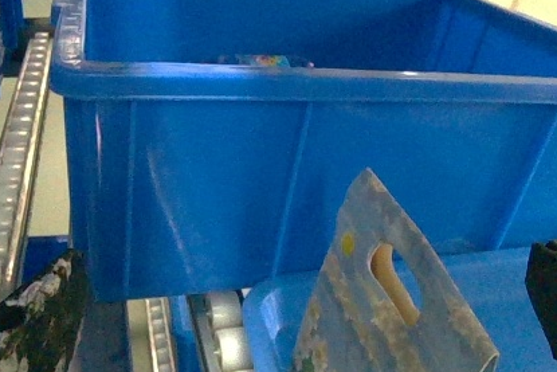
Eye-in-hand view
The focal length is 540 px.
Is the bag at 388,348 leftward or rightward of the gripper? Right.
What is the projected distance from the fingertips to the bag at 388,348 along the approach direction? 0.083 m.
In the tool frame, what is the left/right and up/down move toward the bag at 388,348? Right 0.045 m, down 0.128 m.
